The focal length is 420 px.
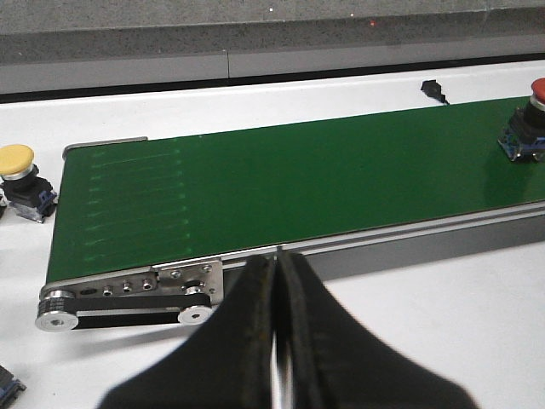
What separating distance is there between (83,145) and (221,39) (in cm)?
24.5

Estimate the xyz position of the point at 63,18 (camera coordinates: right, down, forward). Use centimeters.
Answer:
(-26.2, -20.9, 52.6)

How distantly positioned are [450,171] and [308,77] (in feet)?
0.97

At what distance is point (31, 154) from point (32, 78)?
8.37 inches

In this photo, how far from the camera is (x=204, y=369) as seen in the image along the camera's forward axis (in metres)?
0.06

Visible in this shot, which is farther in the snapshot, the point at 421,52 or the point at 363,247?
the point at 421,52

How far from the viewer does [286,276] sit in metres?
0.10

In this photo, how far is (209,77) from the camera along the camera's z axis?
0.60 meters

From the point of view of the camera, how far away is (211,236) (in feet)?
1.11

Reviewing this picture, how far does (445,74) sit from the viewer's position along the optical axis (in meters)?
0.65

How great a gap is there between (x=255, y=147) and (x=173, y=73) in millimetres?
238

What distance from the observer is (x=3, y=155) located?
1.265ft

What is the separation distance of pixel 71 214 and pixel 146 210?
60 mm

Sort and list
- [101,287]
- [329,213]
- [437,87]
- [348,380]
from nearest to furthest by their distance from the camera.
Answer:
[348,380] < [101,287] < [329,213] < [437,87]

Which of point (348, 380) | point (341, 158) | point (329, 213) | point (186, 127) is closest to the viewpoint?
point (348, 380)

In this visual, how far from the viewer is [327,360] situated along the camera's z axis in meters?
0.07

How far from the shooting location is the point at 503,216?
1.262 ft

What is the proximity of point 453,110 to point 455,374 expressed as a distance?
273 mm

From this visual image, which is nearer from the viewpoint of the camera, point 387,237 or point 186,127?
point 387,237

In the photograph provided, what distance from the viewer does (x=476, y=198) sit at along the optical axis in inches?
14.85

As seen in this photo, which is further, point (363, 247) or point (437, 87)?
point (437, 87)

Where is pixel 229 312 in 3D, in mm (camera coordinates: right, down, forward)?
(-9, 26, 86)

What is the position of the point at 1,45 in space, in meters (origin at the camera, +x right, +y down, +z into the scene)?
(-0.327, -0.168, 0.506)
